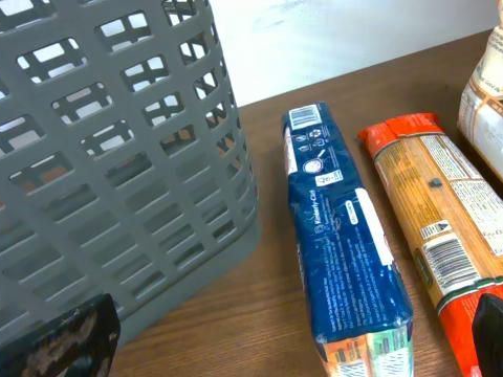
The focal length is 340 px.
After a horizontal flip of the picture, which one should I tell a viewer is the leftmost, the blue packet at <345, 251> or the orange pasta packet at <460, 230>? -> the orange pasta packet
In a frame centered on the orange pasta packet at <460, 230> with image x pointing right, is the x coordinate of the blue packet at <345, 251> negative or positive? -> negative
